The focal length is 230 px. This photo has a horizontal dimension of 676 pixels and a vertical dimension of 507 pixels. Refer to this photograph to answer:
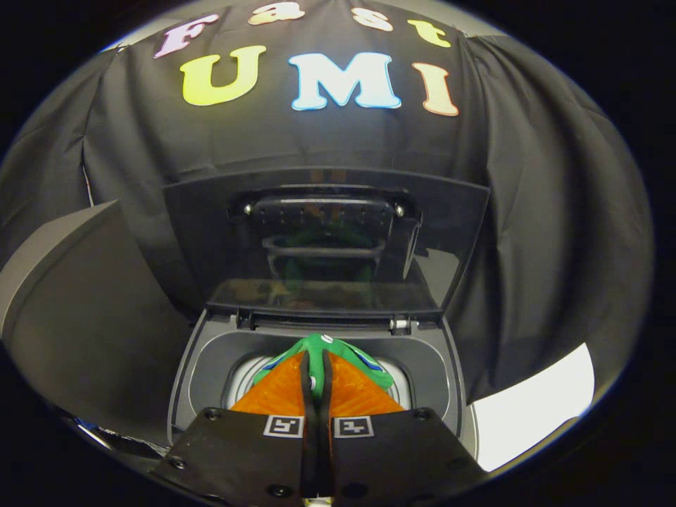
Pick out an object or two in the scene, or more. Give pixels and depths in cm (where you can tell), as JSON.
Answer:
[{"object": "green cloth", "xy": [318, 346]}, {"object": "open washer", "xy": [203, 366], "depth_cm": 23.5}]

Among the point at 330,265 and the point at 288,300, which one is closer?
the point at 330,265

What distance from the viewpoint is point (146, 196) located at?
62.3 centimetres

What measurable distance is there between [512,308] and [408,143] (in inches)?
30.03

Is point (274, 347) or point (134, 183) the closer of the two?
point (274, 347)

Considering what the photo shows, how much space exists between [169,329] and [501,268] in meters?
0.95

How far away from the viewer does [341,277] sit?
26.7 centimetres

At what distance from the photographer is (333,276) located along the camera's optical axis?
26.6cm

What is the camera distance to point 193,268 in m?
0.26

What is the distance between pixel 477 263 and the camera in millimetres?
824

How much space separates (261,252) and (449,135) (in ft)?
2.76

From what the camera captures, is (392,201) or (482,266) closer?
(392,201)

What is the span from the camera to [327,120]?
24.47 inches

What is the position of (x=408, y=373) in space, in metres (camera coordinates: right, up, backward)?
(0.104, -0.195, -0.278)

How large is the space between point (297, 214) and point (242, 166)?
1.973 ft

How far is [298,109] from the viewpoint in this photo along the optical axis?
59.6 centimetres

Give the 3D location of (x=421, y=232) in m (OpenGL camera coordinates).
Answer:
(0.088, 0.026, -0.230)

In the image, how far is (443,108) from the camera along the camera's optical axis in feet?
2.03
